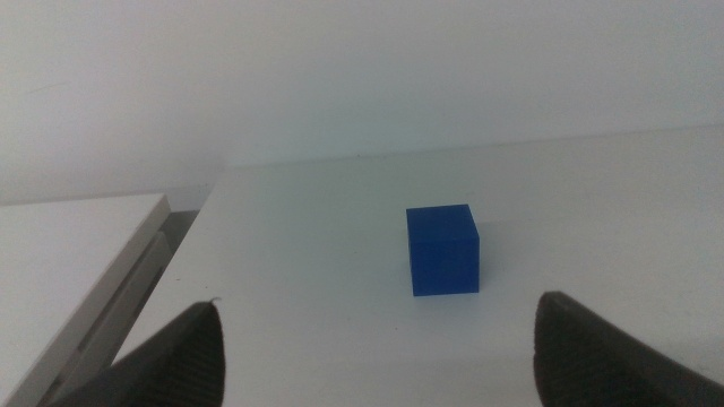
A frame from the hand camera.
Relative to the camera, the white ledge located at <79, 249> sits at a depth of 0.521 m.
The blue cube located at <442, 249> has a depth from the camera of 0.373 m.
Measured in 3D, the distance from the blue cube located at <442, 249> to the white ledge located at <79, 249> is 0.377 m.
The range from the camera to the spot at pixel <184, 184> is 0.664 m.
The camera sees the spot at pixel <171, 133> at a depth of 0.628 m.
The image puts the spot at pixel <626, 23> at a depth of 0.553 m.
